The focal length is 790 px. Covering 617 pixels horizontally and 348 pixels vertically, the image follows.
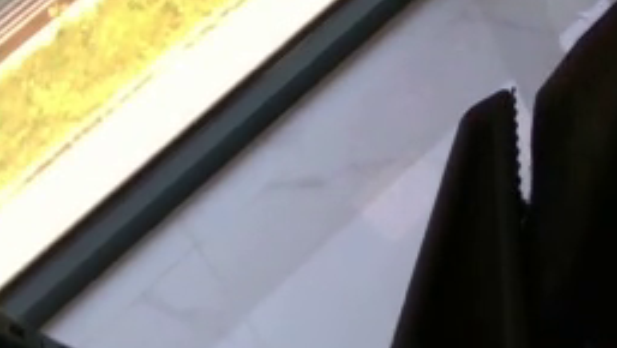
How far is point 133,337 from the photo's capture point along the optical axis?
1255 mm

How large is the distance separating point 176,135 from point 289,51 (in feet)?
0.763

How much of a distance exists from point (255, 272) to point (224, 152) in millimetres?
226

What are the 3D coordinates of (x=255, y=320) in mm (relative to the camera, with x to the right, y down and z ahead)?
(-69, 210, 1174)

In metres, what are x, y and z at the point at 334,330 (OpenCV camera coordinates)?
(0.042, 0.216, 1.110)

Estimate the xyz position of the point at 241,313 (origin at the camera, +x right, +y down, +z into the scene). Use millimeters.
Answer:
(-90, 202, 1192)

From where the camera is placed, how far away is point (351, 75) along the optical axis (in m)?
1.326

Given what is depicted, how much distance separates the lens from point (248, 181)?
1311mm

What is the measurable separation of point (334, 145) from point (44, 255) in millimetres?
494

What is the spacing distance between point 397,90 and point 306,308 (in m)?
0.379

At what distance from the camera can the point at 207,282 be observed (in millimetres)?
1247

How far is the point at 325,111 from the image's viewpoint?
1314mm

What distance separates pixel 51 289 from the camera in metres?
1.323

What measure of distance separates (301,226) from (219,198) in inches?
6.62

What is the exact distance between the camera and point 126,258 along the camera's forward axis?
1337 mm

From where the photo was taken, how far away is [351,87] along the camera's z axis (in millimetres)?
1312

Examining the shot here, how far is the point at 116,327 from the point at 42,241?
0.213 metres

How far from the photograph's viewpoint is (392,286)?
1.107 m
